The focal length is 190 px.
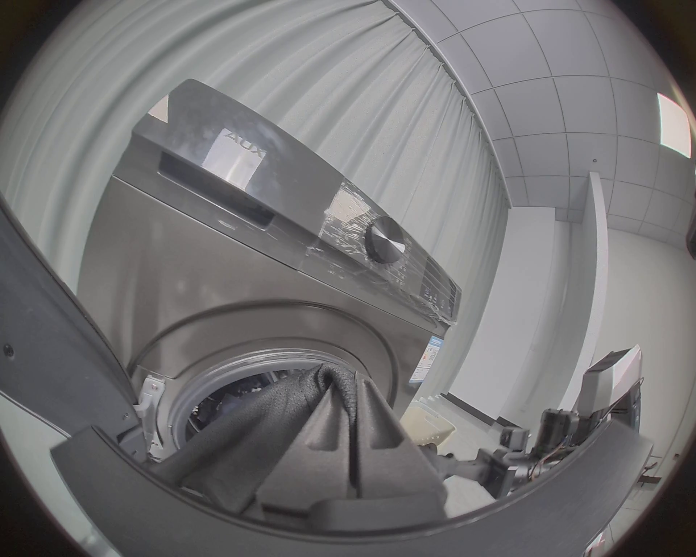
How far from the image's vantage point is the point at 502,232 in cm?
217.2

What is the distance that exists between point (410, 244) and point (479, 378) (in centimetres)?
250.3

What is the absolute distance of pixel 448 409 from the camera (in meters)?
1.750

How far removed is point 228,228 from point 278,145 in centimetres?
9.5

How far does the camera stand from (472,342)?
208.2 centimetres

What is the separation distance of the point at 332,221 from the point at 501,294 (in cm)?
273.7

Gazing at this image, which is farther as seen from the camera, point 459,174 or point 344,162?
point 459,174

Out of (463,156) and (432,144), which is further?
(463,156)

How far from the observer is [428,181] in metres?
1.082

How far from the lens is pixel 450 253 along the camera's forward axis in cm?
135.3

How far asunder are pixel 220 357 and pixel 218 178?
17.9cm

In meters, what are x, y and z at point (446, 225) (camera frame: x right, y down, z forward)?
(0.728, -0.385, 1.266)

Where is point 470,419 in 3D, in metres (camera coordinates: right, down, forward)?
(1.407, 1.620, 1.600)

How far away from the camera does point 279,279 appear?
182mm

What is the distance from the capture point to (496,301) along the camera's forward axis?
204.4 centimetres

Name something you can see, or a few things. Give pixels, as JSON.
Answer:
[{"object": "cloth", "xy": [247, 443]}]

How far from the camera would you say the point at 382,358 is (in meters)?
0.298
